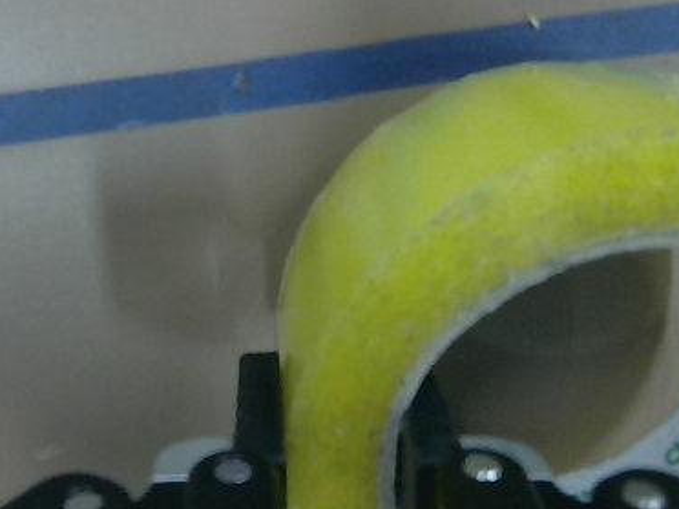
From where this photo was taken, how far away is the point at column 564, row 168? I need it in inches. No need to be exact.
5 in

Please report the distance between the lens and the point at column 325, row 278. I need it in inches. No need to be exact.
6 in

Estimate the camera's range to the point at column 504, row 489. I need it in inches. No need to be exact.
4 in

Could you estimate how far the point at column 303, row 281 is from the camera? I need it in inches. No need to be exact.
6 in

Find the distance between the point at column 411, row 376 and the camera. I need it in inches. No need to be exact.
5 in

3 in — is the point at column 24, row 10 closer than that to the camera? True or false?
False

What's the distance to the point at column 94, row 398 from the camera position? I need it in inches. No need to be exact.
7 in

